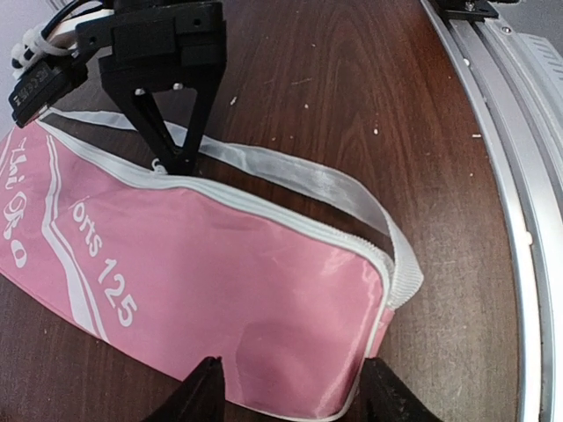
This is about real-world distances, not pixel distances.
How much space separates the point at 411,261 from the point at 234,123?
0.520 ft

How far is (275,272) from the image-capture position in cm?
13.8

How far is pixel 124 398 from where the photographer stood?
0.450 feet

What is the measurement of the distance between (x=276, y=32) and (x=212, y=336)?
11.36 inches

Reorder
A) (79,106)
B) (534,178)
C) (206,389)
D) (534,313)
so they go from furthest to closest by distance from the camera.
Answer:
(79,106) → (534,178) → (534,313) → (206,389)

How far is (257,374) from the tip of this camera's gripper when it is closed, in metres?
0.036

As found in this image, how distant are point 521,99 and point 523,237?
0.117 m

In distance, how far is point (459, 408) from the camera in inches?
3.97

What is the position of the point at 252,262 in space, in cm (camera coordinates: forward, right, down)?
(14.3, -1.8, 2.1)

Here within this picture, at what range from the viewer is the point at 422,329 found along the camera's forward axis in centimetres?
12.3

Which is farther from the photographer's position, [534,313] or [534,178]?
[534,178]

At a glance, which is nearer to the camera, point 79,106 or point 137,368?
point 137,368

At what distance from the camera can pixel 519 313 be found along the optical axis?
111 mm

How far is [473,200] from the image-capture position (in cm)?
14.3

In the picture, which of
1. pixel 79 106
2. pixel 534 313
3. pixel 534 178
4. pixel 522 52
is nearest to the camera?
pixel 534 313

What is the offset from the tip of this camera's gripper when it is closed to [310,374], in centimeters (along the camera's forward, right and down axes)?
(2.1, 0.8, 1.2)

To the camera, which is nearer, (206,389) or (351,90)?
(206,389)

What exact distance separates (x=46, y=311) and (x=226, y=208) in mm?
189

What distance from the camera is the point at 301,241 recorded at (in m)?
0.140

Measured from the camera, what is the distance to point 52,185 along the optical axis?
0.220 metres

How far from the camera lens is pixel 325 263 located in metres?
0.133

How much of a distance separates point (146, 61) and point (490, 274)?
20.2cm

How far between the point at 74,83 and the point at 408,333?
0.725 ft

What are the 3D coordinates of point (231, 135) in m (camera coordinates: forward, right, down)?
(0.207, -0.042, -0.061)

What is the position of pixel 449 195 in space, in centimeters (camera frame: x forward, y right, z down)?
(14.8, 9.0, -1.4)

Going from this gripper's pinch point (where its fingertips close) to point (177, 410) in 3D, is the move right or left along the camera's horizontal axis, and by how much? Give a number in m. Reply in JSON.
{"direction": "left", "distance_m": 0.029}

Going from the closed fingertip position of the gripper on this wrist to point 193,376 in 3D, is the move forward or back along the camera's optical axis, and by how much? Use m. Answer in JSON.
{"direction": "back", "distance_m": 0.017}
